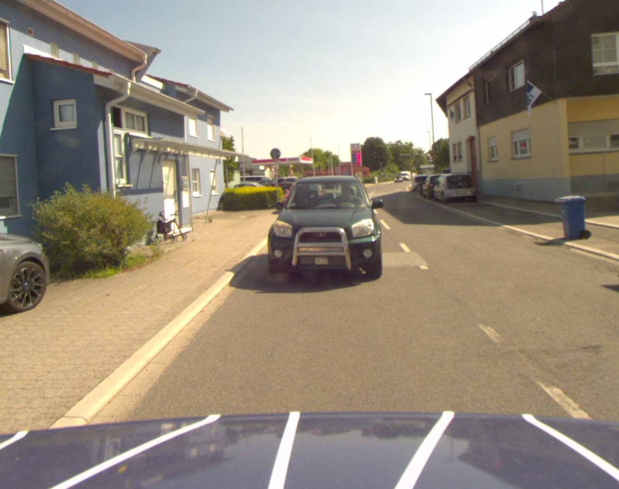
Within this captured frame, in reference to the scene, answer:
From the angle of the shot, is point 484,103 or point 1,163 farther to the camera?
point 484,103

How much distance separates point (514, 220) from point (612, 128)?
26.7 feet

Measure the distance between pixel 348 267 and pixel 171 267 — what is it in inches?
157

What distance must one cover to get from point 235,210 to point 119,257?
16.1 metres

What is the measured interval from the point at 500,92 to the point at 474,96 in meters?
4.49

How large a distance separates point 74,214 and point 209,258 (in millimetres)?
3250

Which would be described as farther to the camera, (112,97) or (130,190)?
(130,190)

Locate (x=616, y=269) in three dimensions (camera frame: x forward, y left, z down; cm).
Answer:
(803, -520, 38)

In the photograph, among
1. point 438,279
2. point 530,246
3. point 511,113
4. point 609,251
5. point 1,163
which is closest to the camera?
point 438,279

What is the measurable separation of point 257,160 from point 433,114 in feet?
122

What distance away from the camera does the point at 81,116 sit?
30.3ft

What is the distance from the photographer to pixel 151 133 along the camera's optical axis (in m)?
11.8

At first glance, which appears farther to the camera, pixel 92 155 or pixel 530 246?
pixel 530 246

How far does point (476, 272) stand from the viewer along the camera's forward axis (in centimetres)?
821

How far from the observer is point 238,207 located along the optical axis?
2400 cm

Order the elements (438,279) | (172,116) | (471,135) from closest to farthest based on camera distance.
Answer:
(438,279), (172,116), (471,135)

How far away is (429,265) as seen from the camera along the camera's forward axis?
8.92 m

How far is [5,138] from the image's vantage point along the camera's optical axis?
8.74 metres

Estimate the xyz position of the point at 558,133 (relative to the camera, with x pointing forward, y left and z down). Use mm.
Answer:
(17971, -9866, -4428)

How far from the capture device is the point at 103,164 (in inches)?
378

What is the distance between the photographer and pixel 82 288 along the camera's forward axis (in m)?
7.55

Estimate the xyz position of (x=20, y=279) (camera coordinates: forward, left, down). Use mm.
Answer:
(5525, 3541, 410)

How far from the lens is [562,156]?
17.9 meters
